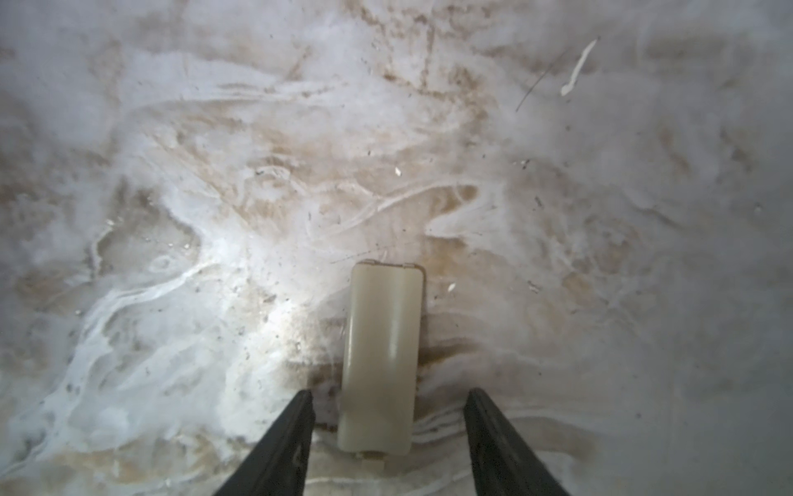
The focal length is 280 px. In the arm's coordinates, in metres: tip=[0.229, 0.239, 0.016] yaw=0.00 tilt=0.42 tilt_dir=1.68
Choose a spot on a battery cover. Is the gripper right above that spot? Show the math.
Battery cover: pixel (380, 343)
Spot straight below the gripper: (387, 403)
Error right in the image ≈ -0.002 m
Error up in the image ≈ 0.020 m
Image right, in the arm's axes = (cos(yaw), sin(yaw)) = (cos(0.00), sin(0.00)) = (1.000, 0.000)
Image up, in the arm's axes = (-sin(yaw), cos(yaw)) = (0.000, 1.000)
Move = error right × image right + error up × image up = -0.002 × (1.000, 0.000) + 0.020 × (0.000, 1.000) = (-0.002, 0.020) m
Goal = tip + move = (0.229, 0.239) + (-0.002, 0.020) = (0.227, 0.259) m
Distance to move = √((-0.002)² + 0.020²) = 0.02010 m
Lined up (within 0.02 m)? 0.02010 ≥ 0.02, so no
